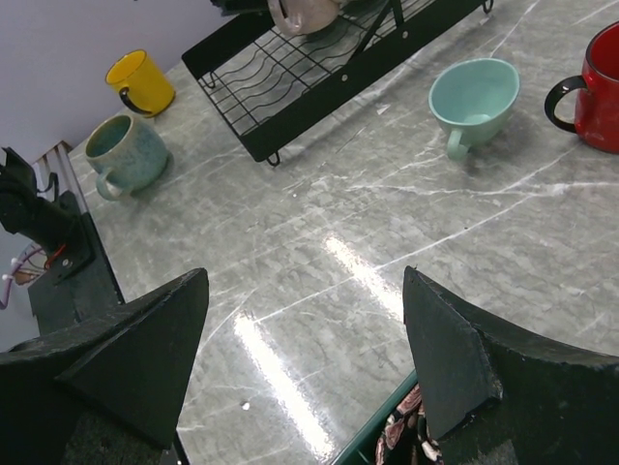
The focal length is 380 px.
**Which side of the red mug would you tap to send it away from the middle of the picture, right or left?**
left

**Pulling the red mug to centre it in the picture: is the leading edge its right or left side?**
left

